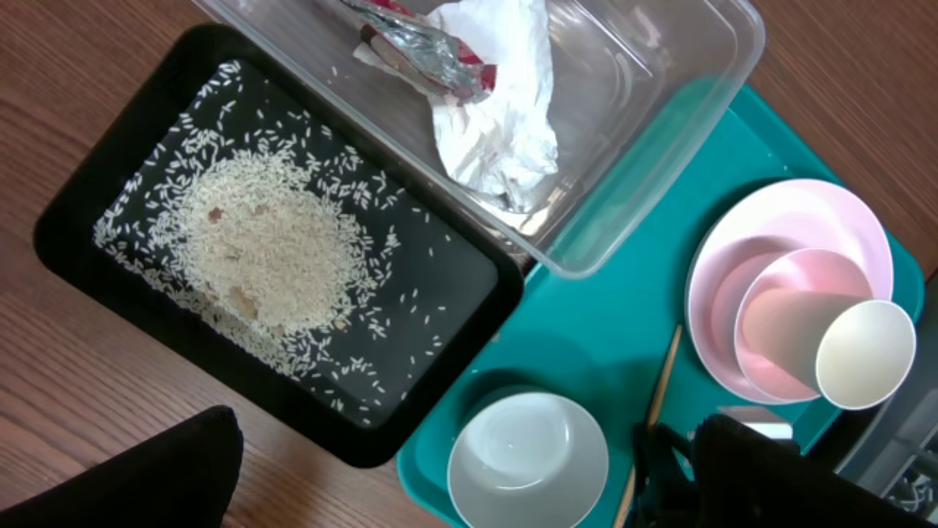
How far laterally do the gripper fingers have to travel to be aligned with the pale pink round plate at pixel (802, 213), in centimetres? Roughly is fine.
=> 27cm right.
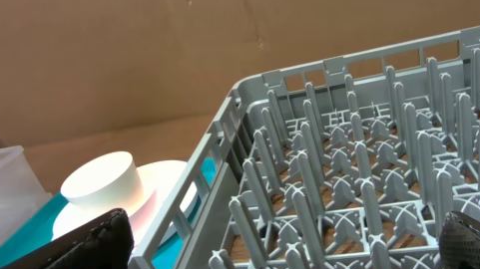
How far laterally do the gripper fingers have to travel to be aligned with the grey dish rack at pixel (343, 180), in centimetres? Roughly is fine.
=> 6cm right.
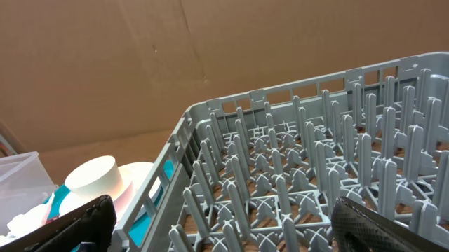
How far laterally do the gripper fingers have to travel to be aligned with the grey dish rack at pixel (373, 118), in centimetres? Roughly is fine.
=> 25cm right.
